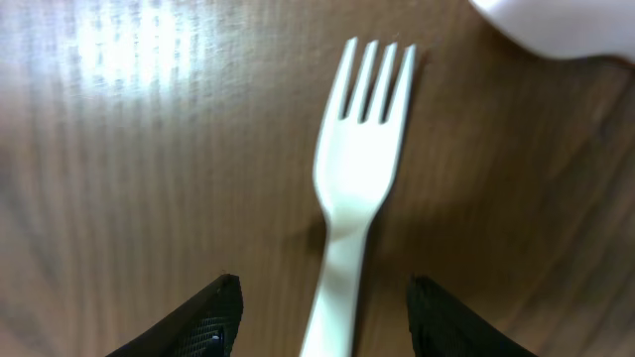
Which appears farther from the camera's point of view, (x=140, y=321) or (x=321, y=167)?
(x=140, y=321)

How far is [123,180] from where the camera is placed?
11.5cm

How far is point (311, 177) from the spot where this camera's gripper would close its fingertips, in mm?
38

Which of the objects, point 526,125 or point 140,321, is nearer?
point 526,125

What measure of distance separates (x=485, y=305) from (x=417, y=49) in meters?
0.103

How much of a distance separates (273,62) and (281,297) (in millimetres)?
90

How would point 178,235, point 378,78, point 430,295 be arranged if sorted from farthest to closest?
point 178,235 > point 378,78 > point 430,295

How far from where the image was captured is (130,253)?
0.412 ft

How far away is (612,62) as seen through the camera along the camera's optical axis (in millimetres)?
95

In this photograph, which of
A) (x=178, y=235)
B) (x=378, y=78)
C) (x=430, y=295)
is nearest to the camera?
(x=430, y=295)

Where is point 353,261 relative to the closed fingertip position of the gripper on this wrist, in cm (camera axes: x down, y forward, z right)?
(-0.3, 2.7, 1.4)

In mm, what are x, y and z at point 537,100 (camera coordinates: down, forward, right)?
(-25, 100, 68)

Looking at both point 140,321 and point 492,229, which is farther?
point 140,321

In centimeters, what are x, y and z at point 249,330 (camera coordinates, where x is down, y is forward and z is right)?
(6.5, 13.7, -3.0)

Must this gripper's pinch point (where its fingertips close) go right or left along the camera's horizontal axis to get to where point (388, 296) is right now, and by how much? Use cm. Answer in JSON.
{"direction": "right", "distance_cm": 2.8}

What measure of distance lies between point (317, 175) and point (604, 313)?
0.129 metres

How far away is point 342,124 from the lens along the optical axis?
0.104m

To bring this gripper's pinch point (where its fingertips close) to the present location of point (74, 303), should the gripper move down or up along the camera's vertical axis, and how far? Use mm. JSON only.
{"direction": "down", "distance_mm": 20}

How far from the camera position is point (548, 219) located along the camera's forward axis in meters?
0.114

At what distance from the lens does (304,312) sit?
0.133 m

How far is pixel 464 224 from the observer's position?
0.380 feet

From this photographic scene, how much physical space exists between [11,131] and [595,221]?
207mm

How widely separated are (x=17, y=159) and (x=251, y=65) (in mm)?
91

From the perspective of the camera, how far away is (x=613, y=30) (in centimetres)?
9.0

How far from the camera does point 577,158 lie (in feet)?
0.347

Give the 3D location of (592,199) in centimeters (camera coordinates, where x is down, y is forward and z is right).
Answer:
(0.7, 11.1, 9.5)
